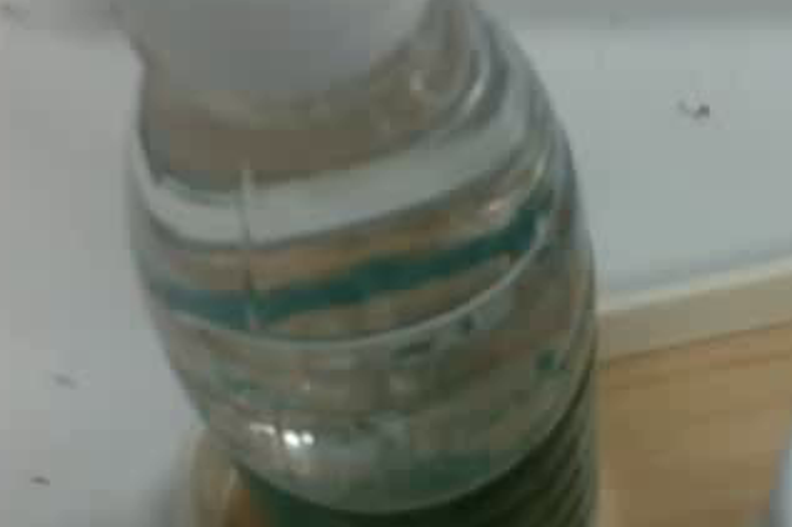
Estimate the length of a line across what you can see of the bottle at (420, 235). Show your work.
Real size ≈ 5.6 cm
Edges: (141, 276), (581, 212)
Size in the image = √((581 − 141)² + (276 − 212)²) = 445 px
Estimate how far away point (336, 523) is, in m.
0.219
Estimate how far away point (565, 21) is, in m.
0.356
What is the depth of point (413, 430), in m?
0.195
